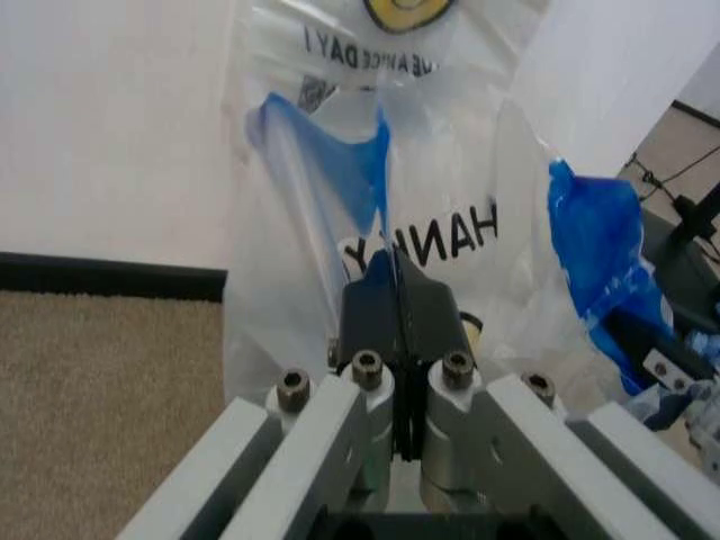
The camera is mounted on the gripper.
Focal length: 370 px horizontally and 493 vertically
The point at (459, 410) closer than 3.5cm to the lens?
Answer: no
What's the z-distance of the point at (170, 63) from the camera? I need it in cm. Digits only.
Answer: 41.2
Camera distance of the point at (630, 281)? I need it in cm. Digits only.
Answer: 21.9
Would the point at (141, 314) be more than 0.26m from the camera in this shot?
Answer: yes
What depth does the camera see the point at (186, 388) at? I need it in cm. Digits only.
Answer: 50.3
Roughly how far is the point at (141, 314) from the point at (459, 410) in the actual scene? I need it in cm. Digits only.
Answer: 56.8
